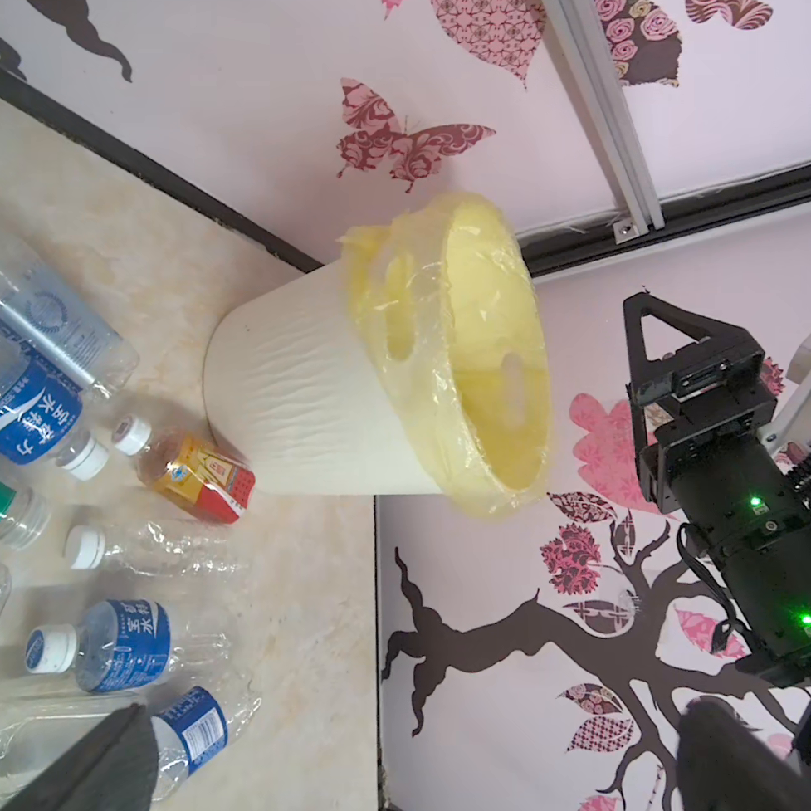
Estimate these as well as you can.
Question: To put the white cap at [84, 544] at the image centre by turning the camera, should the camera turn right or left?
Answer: left

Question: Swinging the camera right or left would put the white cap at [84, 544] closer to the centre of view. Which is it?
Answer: left

